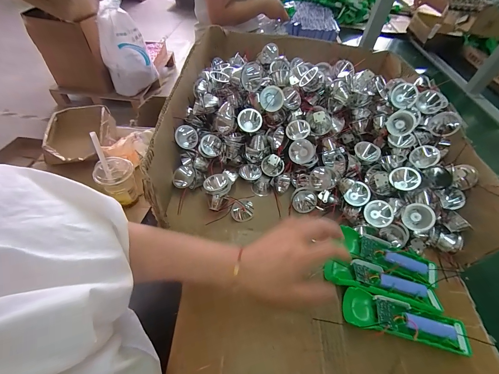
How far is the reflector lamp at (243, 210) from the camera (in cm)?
43.2
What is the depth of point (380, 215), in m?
0.388
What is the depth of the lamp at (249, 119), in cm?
43.4
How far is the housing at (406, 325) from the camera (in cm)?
33.1
